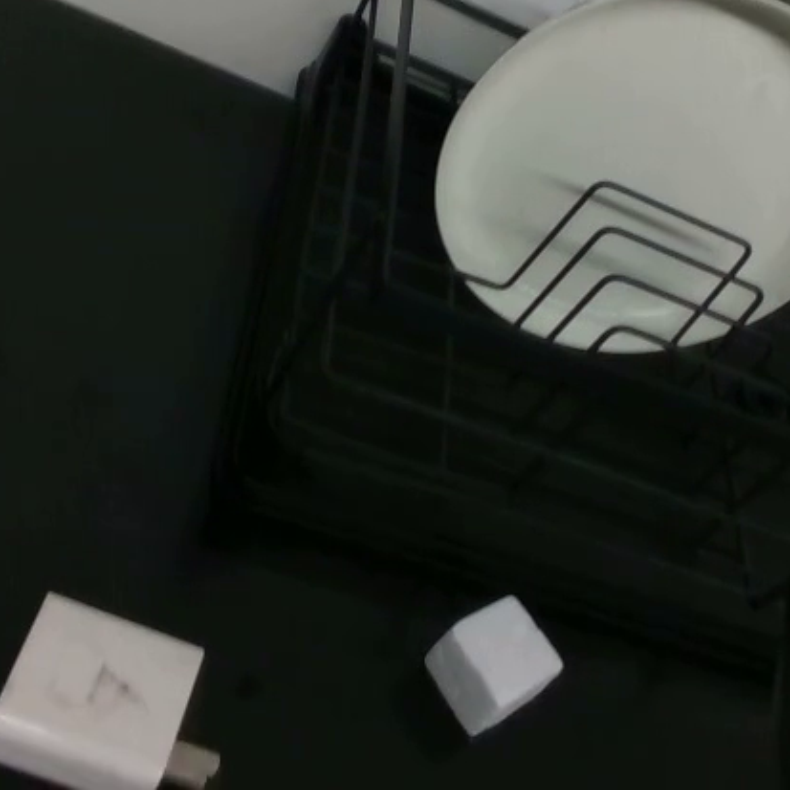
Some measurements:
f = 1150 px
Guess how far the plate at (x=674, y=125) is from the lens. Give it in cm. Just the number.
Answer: 52.6
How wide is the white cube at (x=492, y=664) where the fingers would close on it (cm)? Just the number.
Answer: 4.5
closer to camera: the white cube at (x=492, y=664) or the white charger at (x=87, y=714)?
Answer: white charger
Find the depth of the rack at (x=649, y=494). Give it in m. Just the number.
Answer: 0.553
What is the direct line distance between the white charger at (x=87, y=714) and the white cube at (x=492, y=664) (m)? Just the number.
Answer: 0.151
